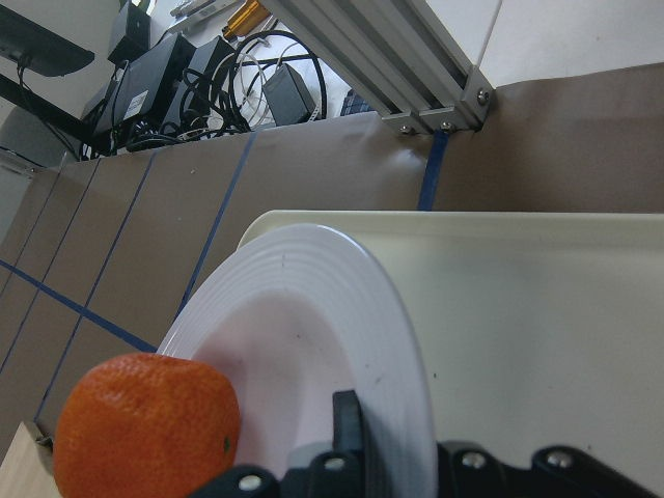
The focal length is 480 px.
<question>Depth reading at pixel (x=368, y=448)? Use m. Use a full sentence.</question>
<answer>Measured from the camera, pixel (x=368, y=448) is 0.130 metres away.</answer>
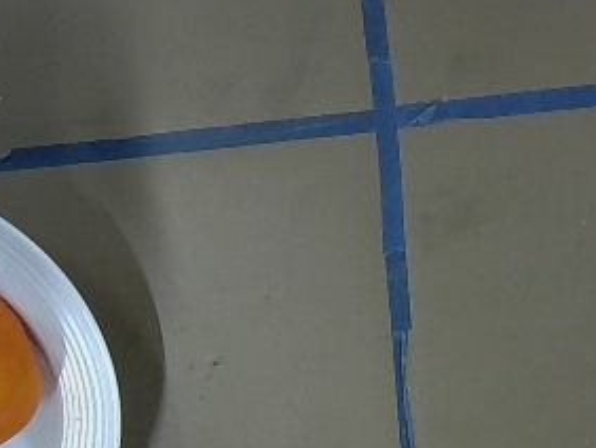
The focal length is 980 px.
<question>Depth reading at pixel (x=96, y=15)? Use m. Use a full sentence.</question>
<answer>Measured from the camera, pixel (x=96, y=15) is 0.452 metres away.</answer>
